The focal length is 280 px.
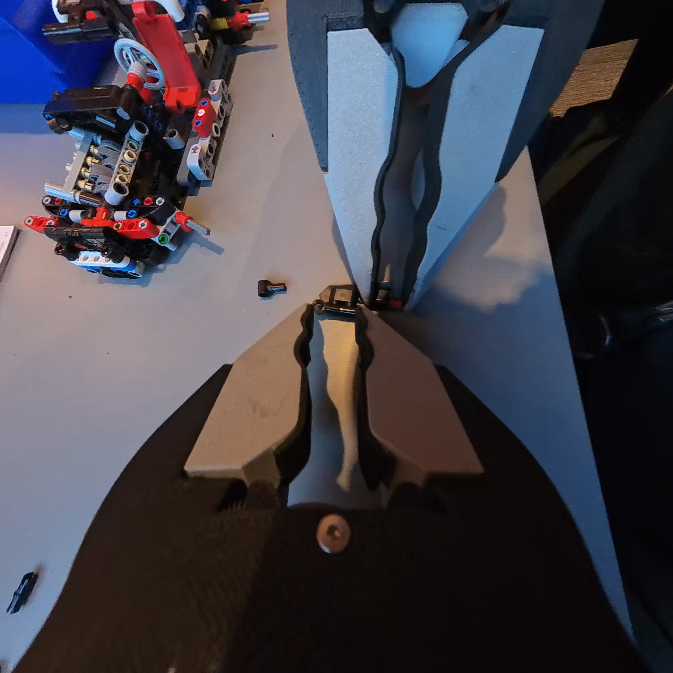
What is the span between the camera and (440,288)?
152 mm

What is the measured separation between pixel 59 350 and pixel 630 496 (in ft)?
1.157

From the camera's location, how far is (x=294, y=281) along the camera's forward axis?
16.6cm

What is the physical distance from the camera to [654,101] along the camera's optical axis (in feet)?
0.961

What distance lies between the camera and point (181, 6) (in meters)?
0.159

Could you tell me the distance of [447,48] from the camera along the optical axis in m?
0.107

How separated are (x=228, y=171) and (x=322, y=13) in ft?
0.411

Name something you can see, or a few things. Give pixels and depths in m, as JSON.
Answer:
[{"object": "loose black pin", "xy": [271, 287], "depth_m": 0.161}, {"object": "blue bin", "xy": [21, 65], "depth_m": 0.204}, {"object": "grey table", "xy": [109, 364], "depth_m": 0.171}]

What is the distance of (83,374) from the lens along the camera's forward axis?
17.2 centimetres

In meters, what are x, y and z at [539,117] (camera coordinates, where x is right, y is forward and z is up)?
(0.068, 0.094, 0.073)

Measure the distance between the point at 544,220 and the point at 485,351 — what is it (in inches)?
4.96

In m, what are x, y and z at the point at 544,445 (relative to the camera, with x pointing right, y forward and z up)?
(0.094, 0.127, -0.049)

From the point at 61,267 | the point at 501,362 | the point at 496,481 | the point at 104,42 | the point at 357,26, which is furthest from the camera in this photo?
the point at 104,42

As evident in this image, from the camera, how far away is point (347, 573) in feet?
0.148

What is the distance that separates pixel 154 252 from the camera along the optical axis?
0.172m

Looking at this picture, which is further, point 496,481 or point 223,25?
point 223,25

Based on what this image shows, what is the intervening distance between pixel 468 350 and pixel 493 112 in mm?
96

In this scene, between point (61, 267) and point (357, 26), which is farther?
point (61, 267)
